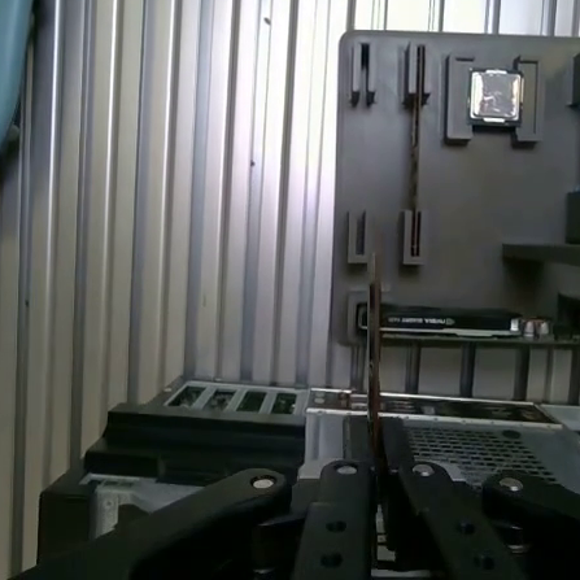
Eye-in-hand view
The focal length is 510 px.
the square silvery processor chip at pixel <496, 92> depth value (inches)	13.2
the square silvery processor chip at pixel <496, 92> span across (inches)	1.3
